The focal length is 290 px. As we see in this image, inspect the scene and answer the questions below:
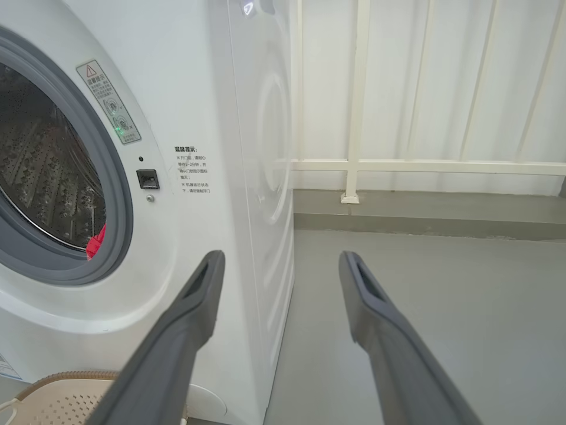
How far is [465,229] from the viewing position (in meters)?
1.01

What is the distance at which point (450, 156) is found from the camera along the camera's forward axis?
1083 mm

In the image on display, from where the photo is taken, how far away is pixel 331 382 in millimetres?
566

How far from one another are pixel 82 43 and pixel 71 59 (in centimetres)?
2.2

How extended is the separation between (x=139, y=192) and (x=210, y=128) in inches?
4.93

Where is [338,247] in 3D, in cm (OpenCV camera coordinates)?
(18.3, 11.7, 98.8)

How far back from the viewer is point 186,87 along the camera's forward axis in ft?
0.78

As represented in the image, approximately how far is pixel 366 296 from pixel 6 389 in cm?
85.5

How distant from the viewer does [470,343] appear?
635mm

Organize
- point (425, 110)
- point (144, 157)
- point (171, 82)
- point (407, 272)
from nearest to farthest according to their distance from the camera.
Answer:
point (171, 82), point (144, 157), point (407, 272), point (425, 110)

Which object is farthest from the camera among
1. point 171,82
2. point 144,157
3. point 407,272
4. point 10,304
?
point 407,272

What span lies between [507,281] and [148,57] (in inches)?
38.61

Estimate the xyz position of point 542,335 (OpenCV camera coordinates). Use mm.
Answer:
(573, 272, 640)

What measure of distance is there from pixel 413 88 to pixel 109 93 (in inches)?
39.68

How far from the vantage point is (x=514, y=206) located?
1.06 m

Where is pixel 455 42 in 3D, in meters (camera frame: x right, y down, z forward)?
(0.552, -0.546, 0.929)

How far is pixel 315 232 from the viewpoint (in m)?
1.07

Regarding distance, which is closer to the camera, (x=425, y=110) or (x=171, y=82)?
(x=171, y=82)

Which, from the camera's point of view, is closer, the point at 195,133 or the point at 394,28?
the point at 195,133

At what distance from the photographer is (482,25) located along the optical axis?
35.44 inches

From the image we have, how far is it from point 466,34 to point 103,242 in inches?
45.44

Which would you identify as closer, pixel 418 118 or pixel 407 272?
pixel 407 272

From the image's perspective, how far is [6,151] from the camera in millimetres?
473
